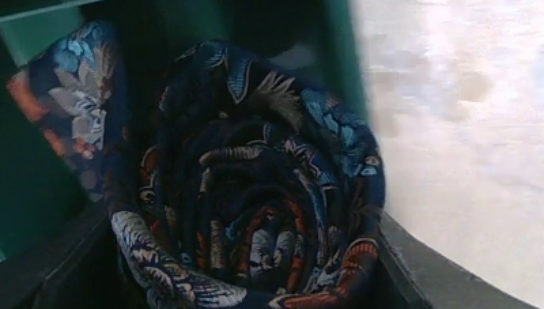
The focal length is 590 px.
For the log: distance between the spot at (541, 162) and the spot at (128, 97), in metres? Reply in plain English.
The distance is about 0.200 m.

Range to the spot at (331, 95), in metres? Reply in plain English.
Approximately 0.128 m.

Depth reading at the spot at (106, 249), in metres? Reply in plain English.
Looks like 0.112 m.

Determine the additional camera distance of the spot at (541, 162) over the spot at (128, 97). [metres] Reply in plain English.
Around 0.134 m, I think.

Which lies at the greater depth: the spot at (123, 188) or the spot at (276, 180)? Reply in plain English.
The farther one is the spot at (276, 180).

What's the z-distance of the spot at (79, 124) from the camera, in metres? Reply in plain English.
About 0.140 m.

